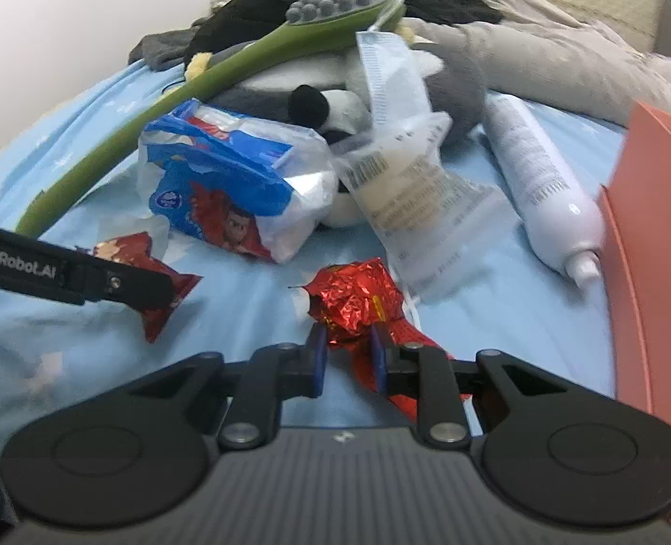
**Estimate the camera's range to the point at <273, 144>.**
8.2 inches

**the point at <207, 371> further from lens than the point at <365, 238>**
no

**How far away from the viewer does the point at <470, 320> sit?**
7.8 inches

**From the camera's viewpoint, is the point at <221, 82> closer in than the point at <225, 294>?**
no

